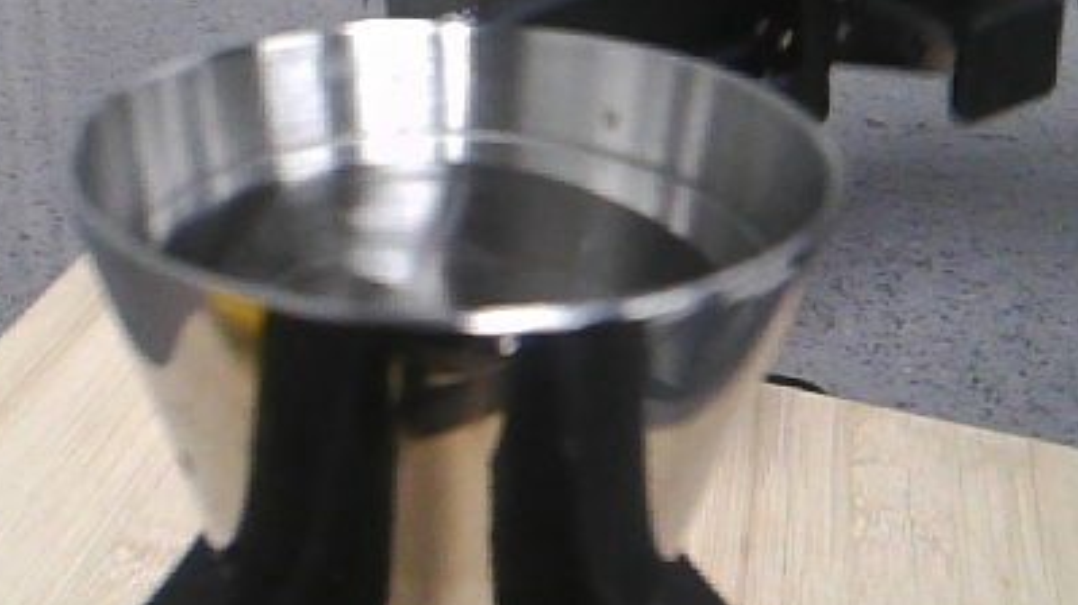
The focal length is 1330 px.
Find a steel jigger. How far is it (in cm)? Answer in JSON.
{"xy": [449, 279], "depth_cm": 10.1}
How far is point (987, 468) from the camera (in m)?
0.303
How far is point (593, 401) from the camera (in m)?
0.066
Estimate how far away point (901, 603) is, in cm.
26.6
